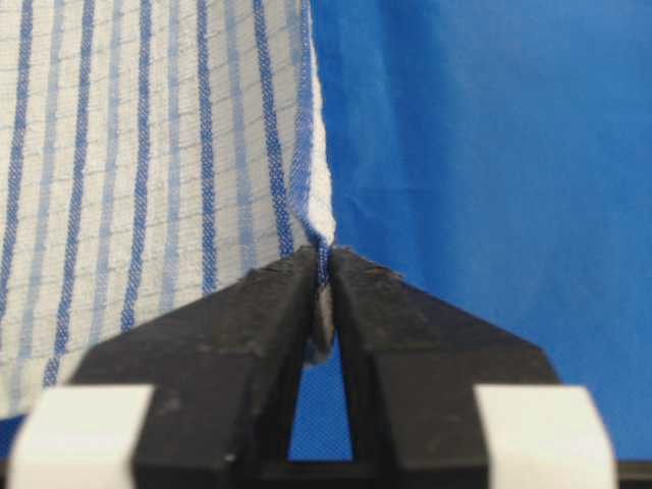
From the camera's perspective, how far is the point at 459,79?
10.10 inches

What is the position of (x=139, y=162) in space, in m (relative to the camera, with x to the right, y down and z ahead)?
(-0.066, -0.029, 0.245)

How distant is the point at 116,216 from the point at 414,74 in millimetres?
128

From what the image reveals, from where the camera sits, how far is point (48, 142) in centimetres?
24.9

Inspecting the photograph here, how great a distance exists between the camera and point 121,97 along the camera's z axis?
0.258 meters

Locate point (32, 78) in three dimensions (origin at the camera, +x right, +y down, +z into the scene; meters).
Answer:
(-0.113, -0.064, 0.258)

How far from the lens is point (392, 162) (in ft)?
0.800

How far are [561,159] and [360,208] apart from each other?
0.078 metres

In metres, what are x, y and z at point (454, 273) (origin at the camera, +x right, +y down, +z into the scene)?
(0.049, 0.012, 0.224)

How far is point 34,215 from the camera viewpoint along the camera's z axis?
23.6cm

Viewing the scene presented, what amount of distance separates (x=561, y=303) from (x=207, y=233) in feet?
0.416

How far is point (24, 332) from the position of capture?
0.220 m

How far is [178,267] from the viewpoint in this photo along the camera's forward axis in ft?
0.757

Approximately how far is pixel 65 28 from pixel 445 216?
171 mm

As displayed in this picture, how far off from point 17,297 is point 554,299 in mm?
185

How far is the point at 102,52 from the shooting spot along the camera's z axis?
26.4cm

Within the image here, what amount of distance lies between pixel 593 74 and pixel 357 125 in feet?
0.316

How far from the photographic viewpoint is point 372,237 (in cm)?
23.1
